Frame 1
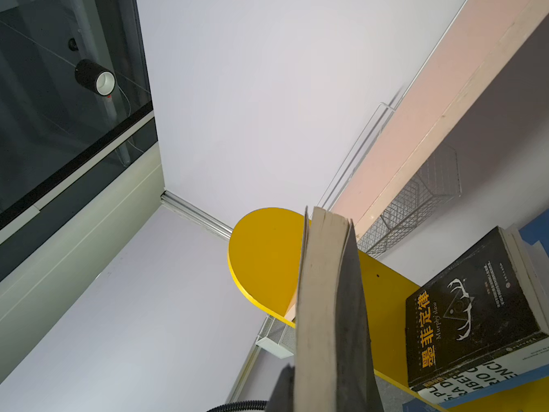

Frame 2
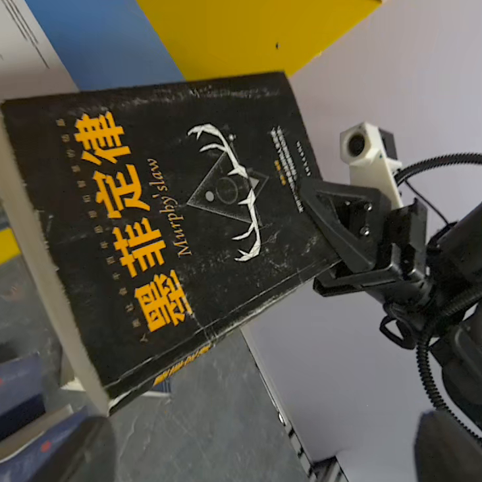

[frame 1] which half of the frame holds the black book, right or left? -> right
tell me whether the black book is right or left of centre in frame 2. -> left
